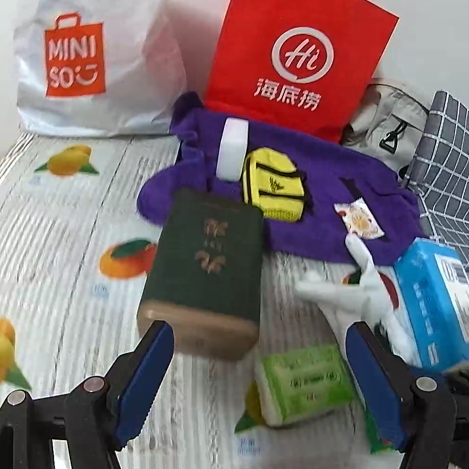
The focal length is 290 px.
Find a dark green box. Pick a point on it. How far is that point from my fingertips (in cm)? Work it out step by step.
Where the fingertips would meet: pixel (259, 326), depth ~ 13.1 cm
Dark green box: pixel (203, 271), depth ~ 19.3 cm
Forward = object depth - fingertip depth = 19.3 - 13.1 = 6.2 cm
Right of the fingertips ~ -3.8 cm
Down from the fingertips ~ -2.1 cm
Straight-line distance = sqrt(forward**2 + right**2 + down**2) = sqrt(6.2**2 + (-3.8)**2 + (-2.1)**2) = 7.6 cm
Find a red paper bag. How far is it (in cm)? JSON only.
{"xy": [298, 48], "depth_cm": 32.0}
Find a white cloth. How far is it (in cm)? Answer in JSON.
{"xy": [41, 261], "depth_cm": 21.3}
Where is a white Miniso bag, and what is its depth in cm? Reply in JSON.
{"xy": [94, 39], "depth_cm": 20.3}
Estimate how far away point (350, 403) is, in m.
0.226
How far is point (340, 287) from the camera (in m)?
0.251
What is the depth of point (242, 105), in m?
0.389
